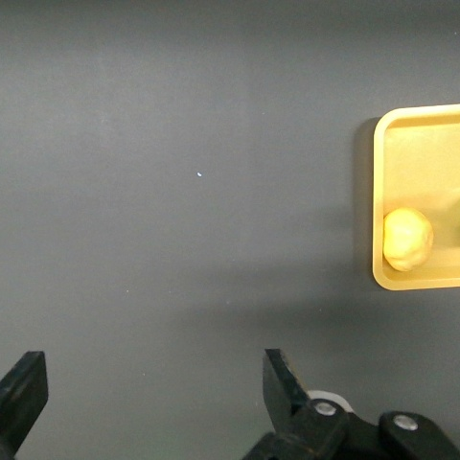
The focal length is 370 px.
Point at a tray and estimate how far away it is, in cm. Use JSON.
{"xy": [428, 148], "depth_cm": 54.7}
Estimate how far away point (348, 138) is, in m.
0.549
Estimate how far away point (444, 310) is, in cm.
58.8
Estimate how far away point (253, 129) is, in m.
0.551
